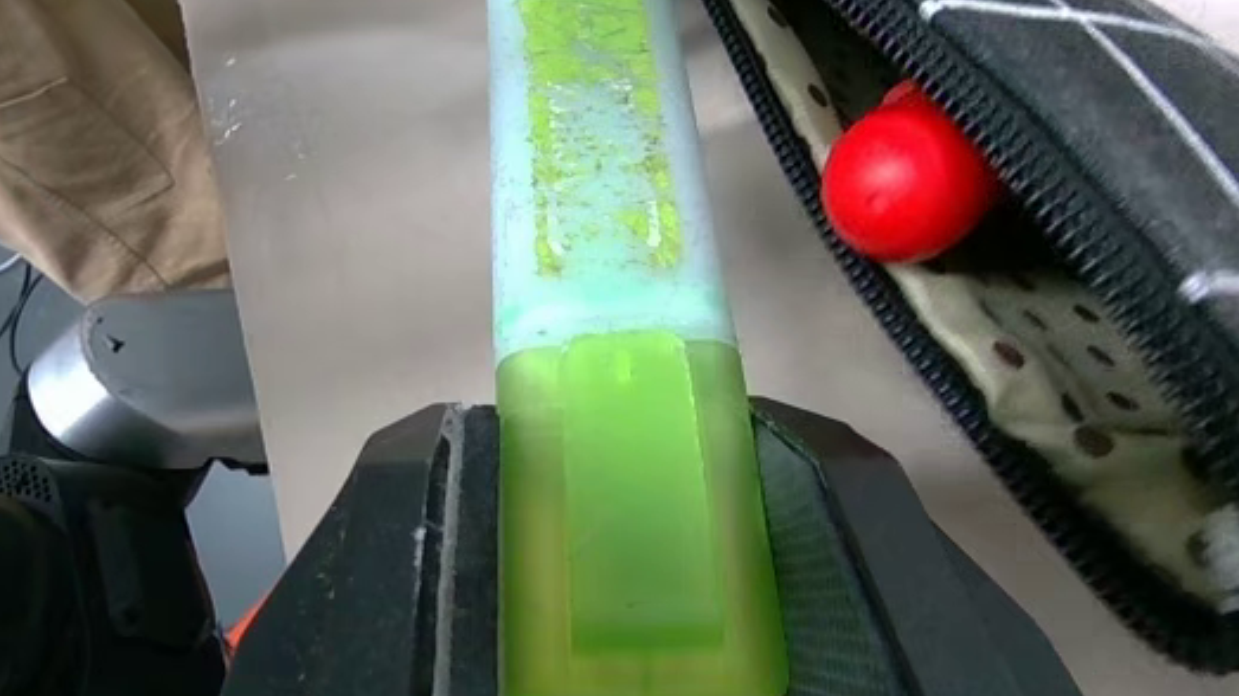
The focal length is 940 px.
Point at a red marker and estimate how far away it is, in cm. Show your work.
Position in the image: (910, 171)
Edges: (848, 131), (960, 243)
Size in pixels = √((960 − 848)² + (243 − 131)²) = 158 px
True size ≈ 1.9 cm
Distance = focal length × true size ÷ size in pixels = 940 × 1.9 ÷ 158 = 11.3 cm
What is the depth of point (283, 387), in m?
0.237
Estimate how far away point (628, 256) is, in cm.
9.9
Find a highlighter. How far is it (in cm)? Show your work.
Position in the image: (617, 313)
Edges: (492, 313), (727, 306)
Size in pixels = √((727 − 492)² + (313 − 306)²) = 235 px
True size ≈ 2.4 cm
Distance = focal length × true size ÷ size in pixels = 940 × 2.4 ÷ 235 = 9.6 cm
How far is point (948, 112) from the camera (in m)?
0.100
